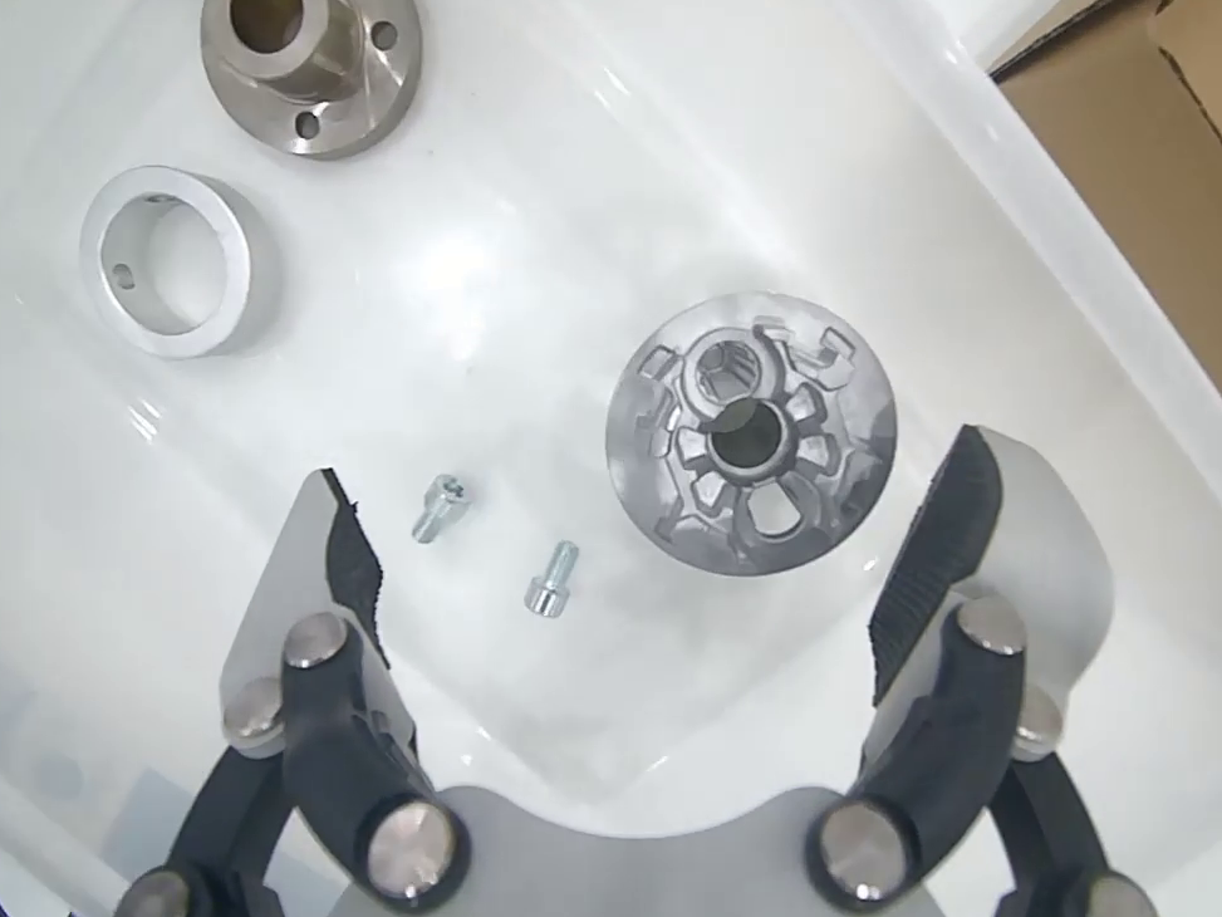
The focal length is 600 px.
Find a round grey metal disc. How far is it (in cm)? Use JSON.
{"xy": [776, 379], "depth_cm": 12.3}
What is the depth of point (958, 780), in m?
0.064
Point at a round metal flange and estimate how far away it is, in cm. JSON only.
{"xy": [308, 20], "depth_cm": 13.6}
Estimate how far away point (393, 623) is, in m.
0.202
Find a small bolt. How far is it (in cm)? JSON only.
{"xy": [548, 591], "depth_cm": 19.7}
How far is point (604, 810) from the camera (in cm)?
21.9
